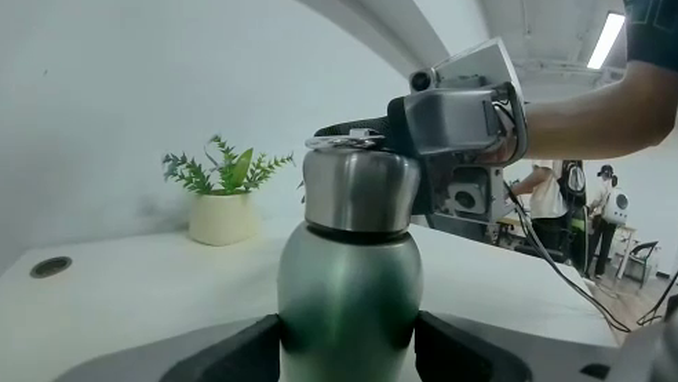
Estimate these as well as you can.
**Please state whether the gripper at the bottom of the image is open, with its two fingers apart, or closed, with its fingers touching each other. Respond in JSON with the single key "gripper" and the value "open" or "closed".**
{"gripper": "open"}

**Let me know the depth of the small potted green plant located at [223, 207]. (in centimetres)**
28.8 cm

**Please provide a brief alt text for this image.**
Green metallic bottle between dark gripper fingers

**How wide should I open the fingers to get around the steel lid located at [358, 188]? (in centimetres)**
2.8 cm

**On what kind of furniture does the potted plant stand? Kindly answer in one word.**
Table

**From end to end, how long is the steel lid located at [358, 188]? (in centimetres)**
4.1 cm

